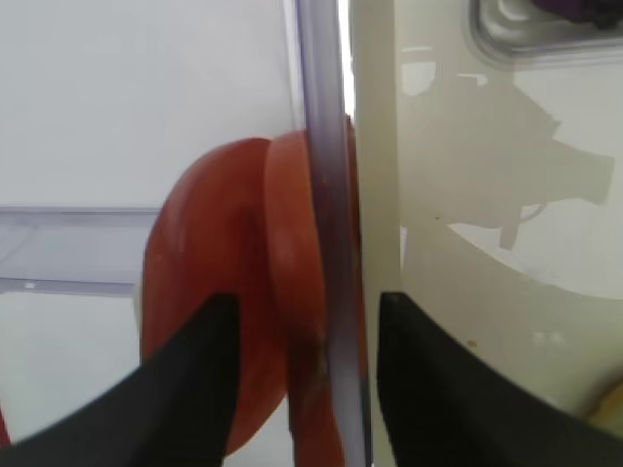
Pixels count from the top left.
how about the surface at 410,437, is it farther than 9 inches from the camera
No.
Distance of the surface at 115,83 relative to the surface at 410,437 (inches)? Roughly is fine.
6 inches.
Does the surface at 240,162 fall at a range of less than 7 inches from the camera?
Yes.
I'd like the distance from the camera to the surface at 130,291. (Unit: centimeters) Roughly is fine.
21 centimeters.
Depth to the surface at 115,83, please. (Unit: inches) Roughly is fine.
7 inches.
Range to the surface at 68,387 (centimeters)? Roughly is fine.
23 centimeters.
